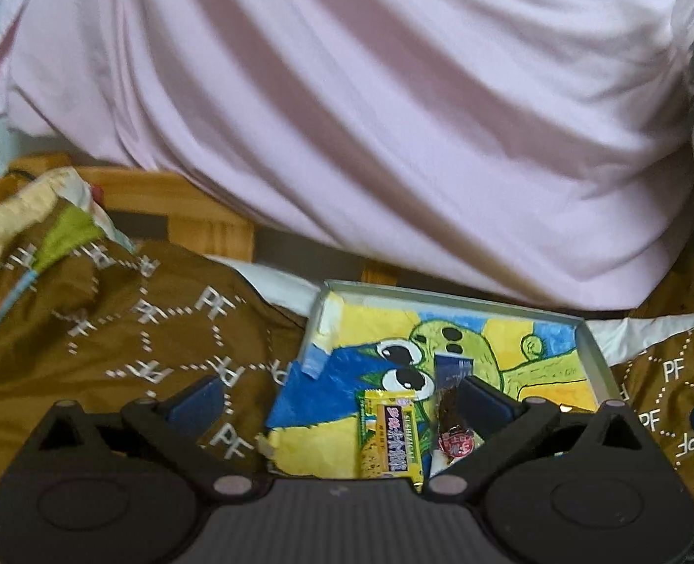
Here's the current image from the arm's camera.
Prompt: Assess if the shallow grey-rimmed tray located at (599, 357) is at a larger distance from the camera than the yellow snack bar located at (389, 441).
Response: yes

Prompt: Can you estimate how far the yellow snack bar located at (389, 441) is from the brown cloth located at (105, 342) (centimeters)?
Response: about 27.0 centimeters

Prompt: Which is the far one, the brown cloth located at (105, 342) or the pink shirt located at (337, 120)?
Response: the pink shirt

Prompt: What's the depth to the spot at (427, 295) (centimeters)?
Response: about 44.3 centimeters

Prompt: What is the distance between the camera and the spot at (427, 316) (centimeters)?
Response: about 44.7 centimeters

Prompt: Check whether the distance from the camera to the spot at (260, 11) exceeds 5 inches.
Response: yes

